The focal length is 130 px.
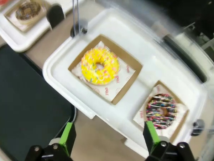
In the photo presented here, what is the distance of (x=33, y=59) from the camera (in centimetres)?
31.4

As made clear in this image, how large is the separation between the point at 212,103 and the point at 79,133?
383 millimetres

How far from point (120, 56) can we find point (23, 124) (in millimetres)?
303

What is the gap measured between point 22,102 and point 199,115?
0.477 m

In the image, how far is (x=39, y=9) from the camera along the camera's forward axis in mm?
340

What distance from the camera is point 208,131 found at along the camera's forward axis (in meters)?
0.274

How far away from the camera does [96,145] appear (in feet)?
0.877

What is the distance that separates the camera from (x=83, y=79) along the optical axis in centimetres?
29.3

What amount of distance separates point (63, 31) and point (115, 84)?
0.686 ft

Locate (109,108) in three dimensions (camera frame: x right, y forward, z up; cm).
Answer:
(0.6, 28.2, -6.3)

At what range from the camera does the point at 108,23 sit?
0.337 metres

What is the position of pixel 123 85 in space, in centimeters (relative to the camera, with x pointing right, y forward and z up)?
(3.7, 29.8, -1.1)

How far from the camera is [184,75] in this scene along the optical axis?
32.7 cm

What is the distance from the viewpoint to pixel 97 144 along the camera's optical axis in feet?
0.879

